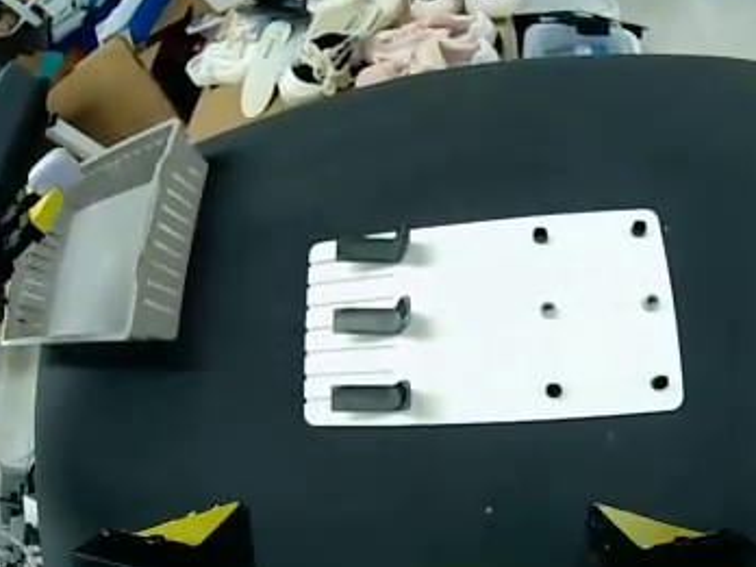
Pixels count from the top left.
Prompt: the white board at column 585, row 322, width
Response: 15.9cm

